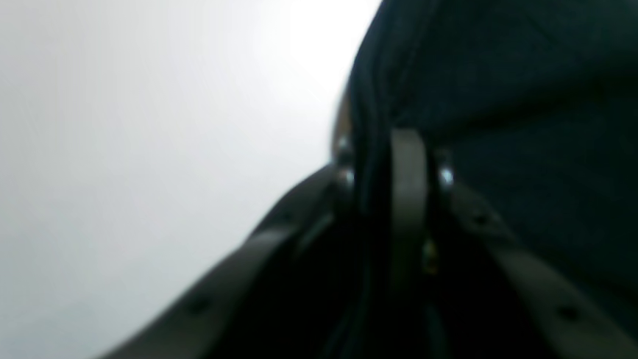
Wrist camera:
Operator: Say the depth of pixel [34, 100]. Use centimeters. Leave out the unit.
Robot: 13.7
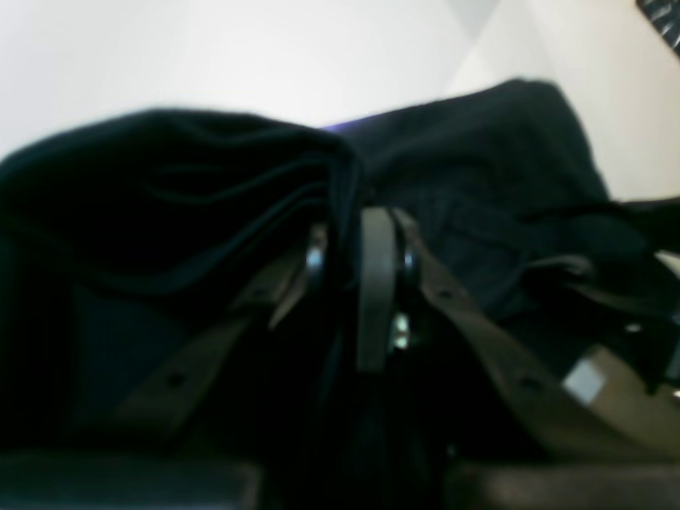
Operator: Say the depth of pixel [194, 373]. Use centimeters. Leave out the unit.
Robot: 6.2
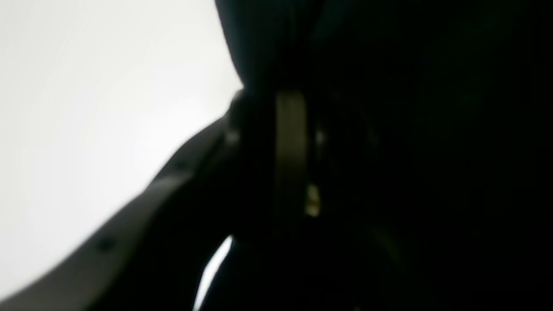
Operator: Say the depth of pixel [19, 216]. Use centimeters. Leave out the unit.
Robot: 15.3
